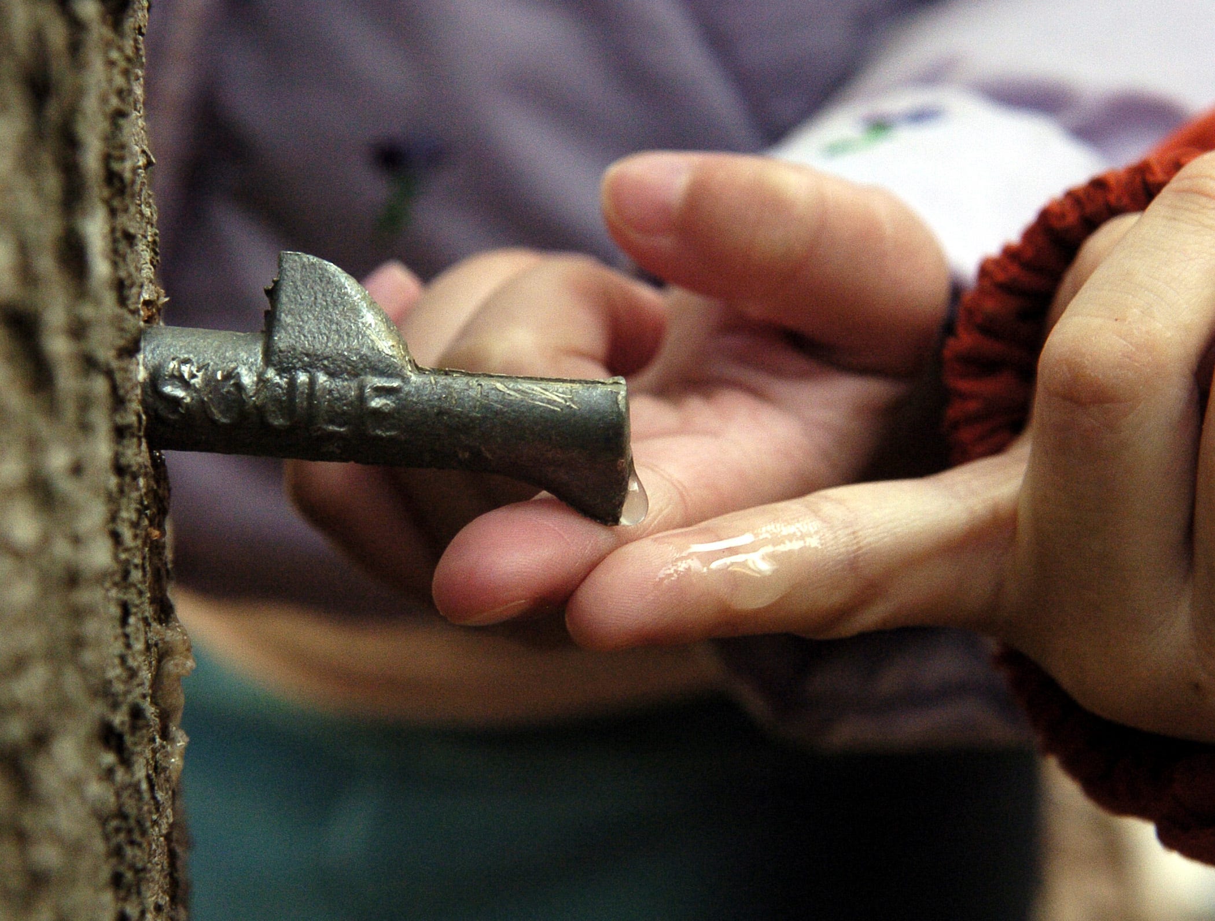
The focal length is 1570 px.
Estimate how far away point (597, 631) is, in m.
0.202
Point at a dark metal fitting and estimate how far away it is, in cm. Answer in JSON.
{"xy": [377, 398], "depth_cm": 18.8}
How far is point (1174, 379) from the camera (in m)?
0.203
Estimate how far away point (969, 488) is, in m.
0.232
